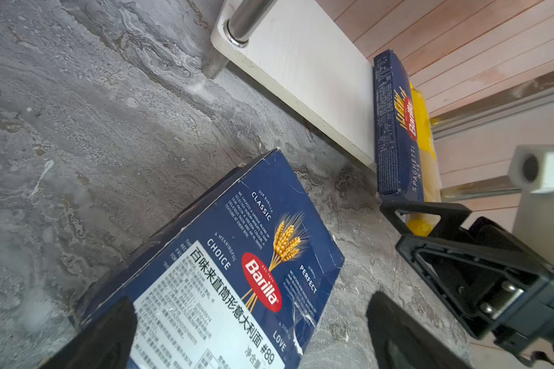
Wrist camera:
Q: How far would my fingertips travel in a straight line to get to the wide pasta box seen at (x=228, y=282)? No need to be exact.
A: That's about 8 cm.
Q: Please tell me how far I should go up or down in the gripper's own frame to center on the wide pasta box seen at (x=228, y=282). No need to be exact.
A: The gripper should go 5 cm down.
